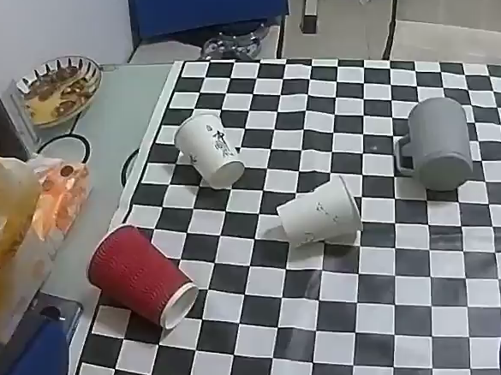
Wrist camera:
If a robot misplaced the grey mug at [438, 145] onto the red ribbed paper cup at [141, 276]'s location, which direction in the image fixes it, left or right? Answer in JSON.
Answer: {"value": "right"}
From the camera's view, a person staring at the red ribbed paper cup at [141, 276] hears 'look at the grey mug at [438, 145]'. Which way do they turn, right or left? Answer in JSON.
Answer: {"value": "right"}
